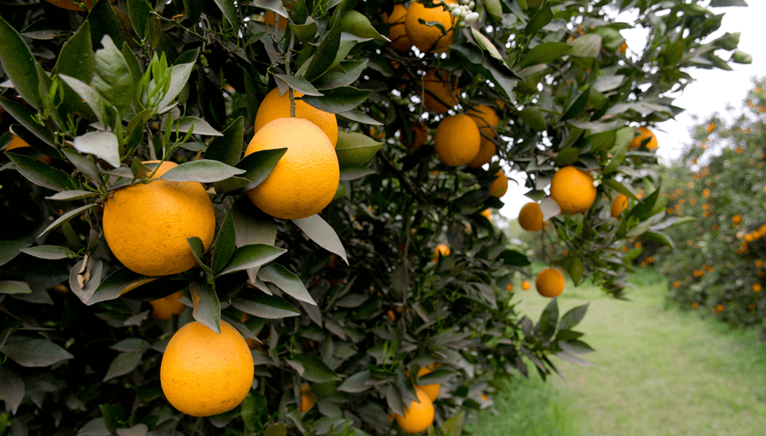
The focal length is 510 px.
Let me know whether the orange at x=158, y=224 exceeds 110 mm in width.
(A) Yes
(B) No
B

